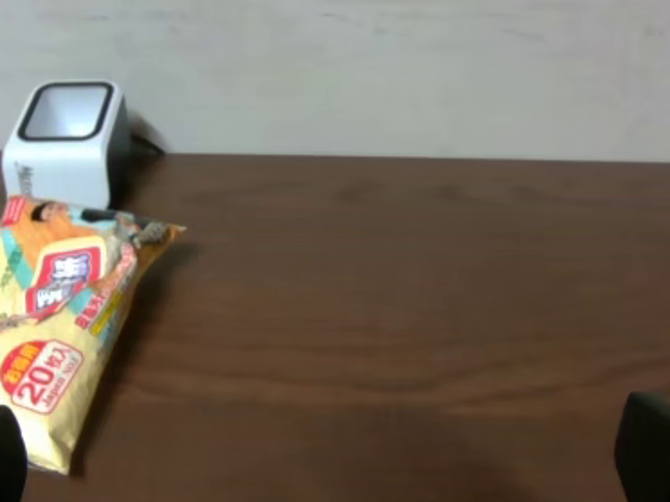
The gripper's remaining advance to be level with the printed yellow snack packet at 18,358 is 0.17 m.
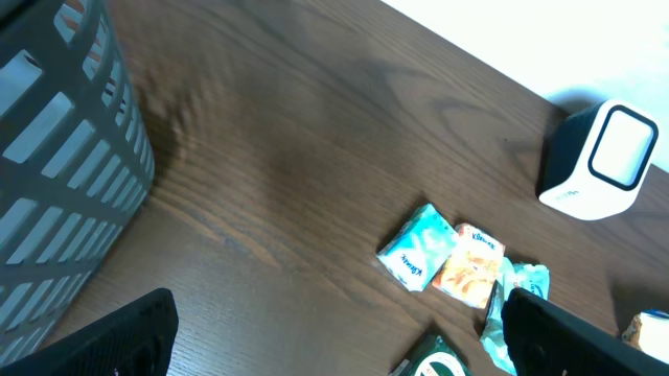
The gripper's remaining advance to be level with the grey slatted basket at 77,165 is 0.08 m.
